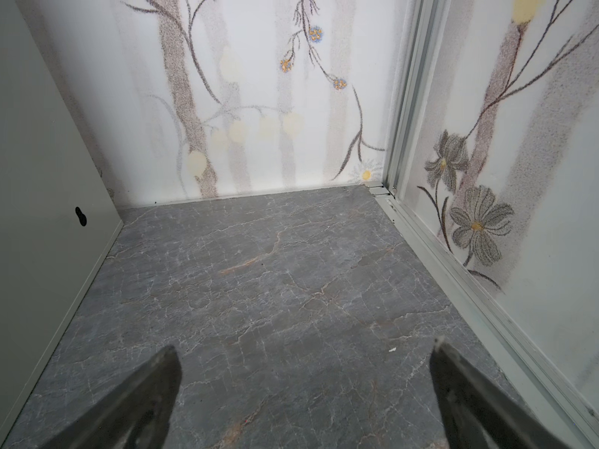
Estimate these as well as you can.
<question>Who's closer to the camera, point [184, 410] or point [432, 286]?</question>
<answer>Point [184, 410] is nearer.</answer>
<question>How far into the scene is point [537, 368], counting from the camera? Round it.</question>
<answer>The depth is 26 cm.</answer>
<question>How far is point [111, 385] from me, looking through this camera? Round it.</question>
<answer>Close to 24 cm.</answer>
<question>What's the 3D distance point [537, 368] to point [111, 385]? Round it.</question>
<answer>Somewhere around 41 cm.</answer>
<question>Depth check: is point [568, 51] in front of point [329, 68] from the camera's point of view?</question>
<answer>yes</answer>
<question>depth from camera for point [110, 255]
Round it.</question>
<answer>Approximately 36 cm.</answer>
